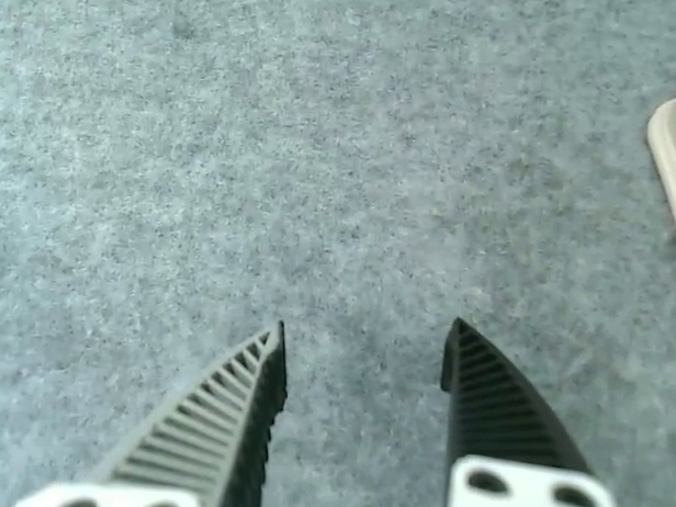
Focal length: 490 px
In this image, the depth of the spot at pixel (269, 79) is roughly 8 inches.
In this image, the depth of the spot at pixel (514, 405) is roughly 3 inches.
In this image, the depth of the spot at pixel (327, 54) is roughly 8 inches.
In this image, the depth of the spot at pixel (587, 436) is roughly 6 inches.
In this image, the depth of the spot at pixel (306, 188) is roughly 8 inches.
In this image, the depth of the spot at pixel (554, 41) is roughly 8 inches.
